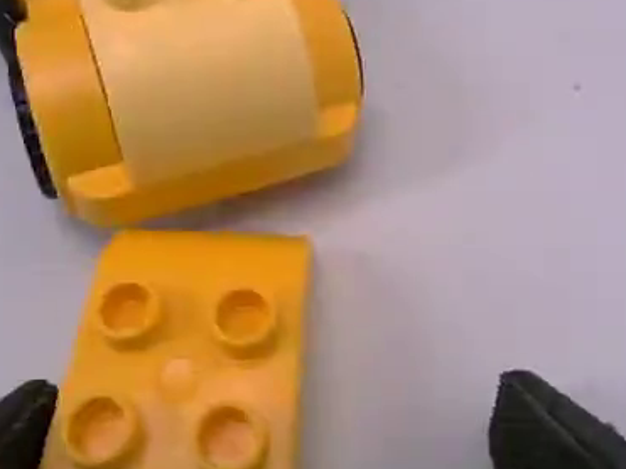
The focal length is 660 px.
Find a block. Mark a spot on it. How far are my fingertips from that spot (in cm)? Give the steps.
Where the fingertips would meet: at (280, 414), depth: about 9.5 cm
Block: at (176, 393), depth: about 8.8 cm
Ahead = object depth - fingertip depth = 8.8 - 9.5 = -0.7 cm
Right of the fingertips: about -1.4 cm
Down from the fingertips: about -0.5 cm
Straight-line distance = sqrt(ahead^2 + right^2 + down^2) = sqrt((-0.7)^2 + (-1.4)^2 + (-0.5)^2) = 1.6 cm
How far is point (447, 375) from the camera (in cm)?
10.8
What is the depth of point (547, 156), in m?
0.134
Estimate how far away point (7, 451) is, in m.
0.077
